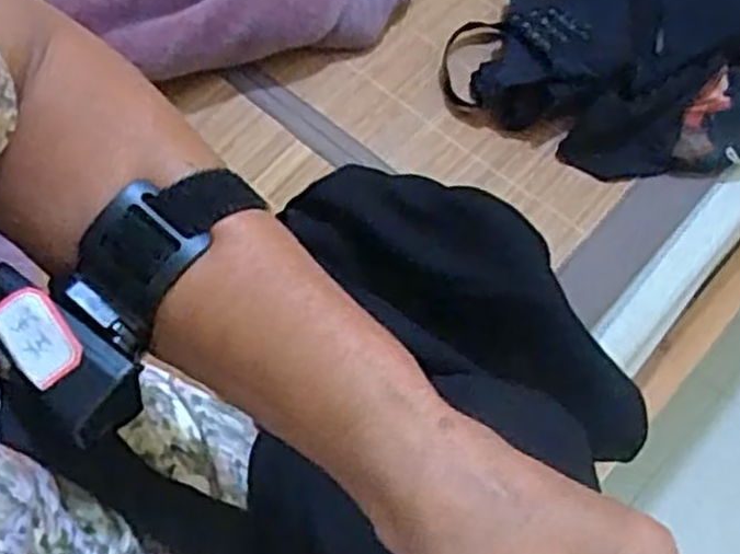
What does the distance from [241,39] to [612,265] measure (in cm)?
30.8

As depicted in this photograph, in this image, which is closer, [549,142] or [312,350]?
[312,350]

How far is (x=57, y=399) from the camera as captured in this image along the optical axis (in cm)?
29.4

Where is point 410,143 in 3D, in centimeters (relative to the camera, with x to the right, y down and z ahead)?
(3.0, -9.9, 63.9)

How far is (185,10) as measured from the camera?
0.61 meters

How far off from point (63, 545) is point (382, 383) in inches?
5.21

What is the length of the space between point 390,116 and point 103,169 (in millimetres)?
366

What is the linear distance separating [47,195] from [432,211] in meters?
0.27

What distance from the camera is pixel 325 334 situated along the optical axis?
0.28 meters

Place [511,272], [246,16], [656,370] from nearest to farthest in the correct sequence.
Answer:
[511,272], [246,16], [656,370]

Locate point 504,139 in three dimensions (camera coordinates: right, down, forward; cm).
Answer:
(10.2, -10.3, 64.7)

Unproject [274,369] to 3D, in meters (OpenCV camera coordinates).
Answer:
(-0.033, 0.032, 0.290)

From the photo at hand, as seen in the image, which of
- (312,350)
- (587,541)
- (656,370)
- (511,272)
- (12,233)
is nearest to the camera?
(587,541)

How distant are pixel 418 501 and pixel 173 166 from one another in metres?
0.15

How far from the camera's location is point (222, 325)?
0.30 m

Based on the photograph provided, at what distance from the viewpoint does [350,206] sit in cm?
53.8

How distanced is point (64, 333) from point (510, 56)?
0.44 m

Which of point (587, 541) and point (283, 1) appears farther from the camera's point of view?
point (283, 1)

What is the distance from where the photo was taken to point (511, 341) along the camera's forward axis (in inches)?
20.79

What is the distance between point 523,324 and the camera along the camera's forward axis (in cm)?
52.0

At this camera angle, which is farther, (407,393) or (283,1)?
(283,1)

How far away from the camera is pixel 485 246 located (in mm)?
522

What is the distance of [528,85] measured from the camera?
2.080 feet
